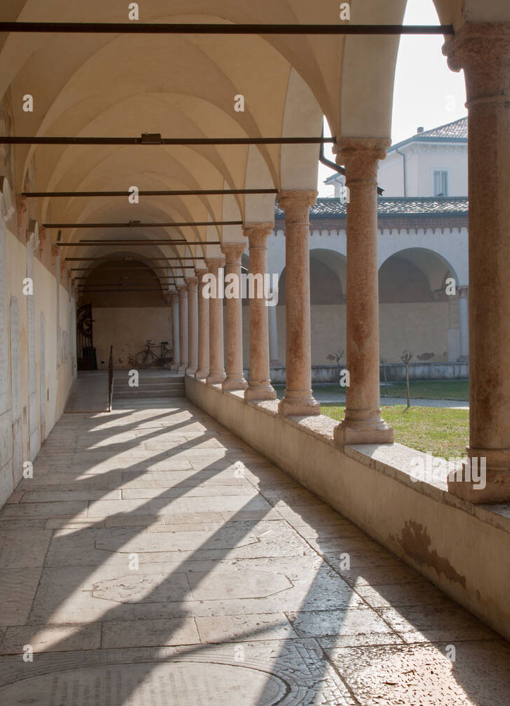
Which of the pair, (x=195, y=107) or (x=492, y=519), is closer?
(x=492, y=519)

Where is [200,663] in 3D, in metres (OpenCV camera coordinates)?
(-0.25, 1.41, 4.06)

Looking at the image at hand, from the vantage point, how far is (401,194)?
38349mm

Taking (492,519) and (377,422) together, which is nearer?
(492,519)

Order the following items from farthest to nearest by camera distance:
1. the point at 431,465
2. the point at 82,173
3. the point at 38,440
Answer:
the point at 82,173 > the point at 38,440 > the point at 431,465

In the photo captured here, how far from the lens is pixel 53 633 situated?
14.8 ft

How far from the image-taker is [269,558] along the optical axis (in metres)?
6.04

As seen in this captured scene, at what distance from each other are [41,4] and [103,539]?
4605mm

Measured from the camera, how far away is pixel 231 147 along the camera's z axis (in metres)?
13.0

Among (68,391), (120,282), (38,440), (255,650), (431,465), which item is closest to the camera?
(255,650)

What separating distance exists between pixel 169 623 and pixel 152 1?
627cm

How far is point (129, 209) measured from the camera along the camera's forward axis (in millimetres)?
22947

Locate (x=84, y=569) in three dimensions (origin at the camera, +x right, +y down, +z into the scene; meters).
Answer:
(-1.13, 1.43, 5.84)

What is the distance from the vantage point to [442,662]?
4035mm

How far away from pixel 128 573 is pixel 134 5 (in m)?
5.65

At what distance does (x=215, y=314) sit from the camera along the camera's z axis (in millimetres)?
19064

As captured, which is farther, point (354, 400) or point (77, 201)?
point (77, 201)

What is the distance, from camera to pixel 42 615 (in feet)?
15.9

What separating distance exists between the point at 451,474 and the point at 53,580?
257cm

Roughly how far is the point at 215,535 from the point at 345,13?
14.2 feet

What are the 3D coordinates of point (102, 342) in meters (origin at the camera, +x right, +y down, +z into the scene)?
(-6.13, -0.43, 35.13)

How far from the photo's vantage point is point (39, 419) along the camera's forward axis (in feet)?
41.0

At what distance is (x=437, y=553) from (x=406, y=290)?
88.1 ft
